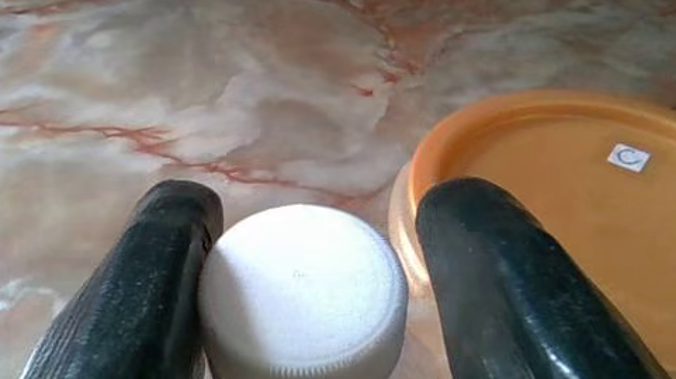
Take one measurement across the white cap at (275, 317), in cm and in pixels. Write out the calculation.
Actual size ≈ 2.8 cm
Edge pixels: (201, 317), (405, 317)
Size in the image = 405 − 201 = 204 px
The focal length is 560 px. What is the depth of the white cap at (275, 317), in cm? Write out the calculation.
Distance from the camera = focal length × actual size ÷ size in the image = 560 × 2.8 ÷ 204 = 7.7 cm
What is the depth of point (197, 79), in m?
0.36
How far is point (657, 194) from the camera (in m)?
0.20
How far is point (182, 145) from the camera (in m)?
0.31
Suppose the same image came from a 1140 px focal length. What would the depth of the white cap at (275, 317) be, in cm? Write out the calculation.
Distance from the camera = focal length × actual size ÷ size in the image = 1140 × 2.8 ÷ 204 = 15.6 cm
